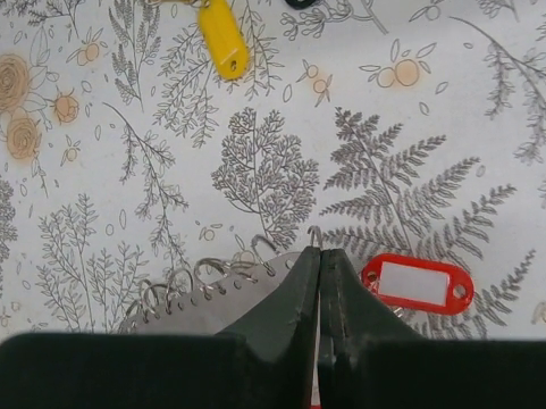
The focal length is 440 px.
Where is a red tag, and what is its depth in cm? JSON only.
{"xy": [406, 282], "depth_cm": 19.4}
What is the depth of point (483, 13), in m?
0.200
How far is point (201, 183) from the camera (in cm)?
23.9
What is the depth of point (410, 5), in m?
0.210
